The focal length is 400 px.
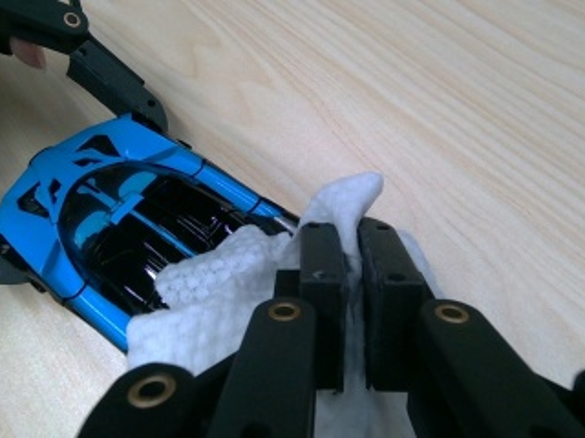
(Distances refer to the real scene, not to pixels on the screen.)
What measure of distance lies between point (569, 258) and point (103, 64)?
0.183 metres

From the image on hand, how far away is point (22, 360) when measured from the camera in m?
0.133

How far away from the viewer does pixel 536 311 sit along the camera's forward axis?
131 mm

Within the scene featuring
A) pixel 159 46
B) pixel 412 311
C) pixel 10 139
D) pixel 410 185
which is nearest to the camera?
pixel 412 311

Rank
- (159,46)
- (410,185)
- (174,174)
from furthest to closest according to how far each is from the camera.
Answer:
(159,46)
(410,185)
(174,174)

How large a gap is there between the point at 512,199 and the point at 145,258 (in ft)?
0.443

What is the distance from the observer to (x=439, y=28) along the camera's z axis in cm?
19.8

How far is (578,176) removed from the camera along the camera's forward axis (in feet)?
0.508

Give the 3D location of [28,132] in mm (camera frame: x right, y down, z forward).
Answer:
(-117, -39, 179)

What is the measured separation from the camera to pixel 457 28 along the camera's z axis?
0.198 m

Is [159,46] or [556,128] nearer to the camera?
[556,128]

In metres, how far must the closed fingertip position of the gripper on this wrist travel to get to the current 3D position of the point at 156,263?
0.053

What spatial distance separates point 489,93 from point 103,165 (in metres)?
0.164

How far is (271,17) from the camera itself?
20.8cm

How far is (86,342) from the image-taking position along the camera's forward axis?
0.442ft

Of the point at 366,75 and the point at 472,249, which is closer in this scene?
the point at 472,249

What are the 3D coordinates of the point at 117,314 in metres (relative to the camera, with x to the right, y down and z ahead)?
(-0.047, 0.026, 0.107)

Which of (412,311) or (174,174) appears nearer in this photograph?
(412,311)

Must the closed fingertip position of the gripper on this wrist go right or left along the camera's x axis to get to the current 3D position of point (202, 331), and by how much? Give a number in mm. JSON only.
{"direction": "left", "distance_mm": 33}

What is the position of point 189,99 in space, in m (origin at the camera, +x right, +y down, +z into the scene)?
(-0.047, -0.055, 0.184)

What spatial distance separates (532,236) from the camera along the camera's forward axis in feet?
0.472

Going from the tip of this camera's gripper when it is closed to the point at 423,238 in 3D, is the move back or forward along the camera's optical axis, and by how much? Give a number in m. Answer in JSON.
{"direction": "forward", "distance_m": 0.034}

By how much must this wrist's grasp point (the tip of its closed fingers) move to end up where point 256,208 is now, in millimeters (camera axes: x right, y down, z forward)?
(-23, -12, 9)

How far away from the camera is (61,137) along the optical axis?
0.177 metres

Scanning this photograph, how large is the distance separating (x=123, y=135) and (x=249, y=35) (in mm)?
94

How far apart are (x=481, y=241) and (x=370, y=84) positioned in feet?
0.287
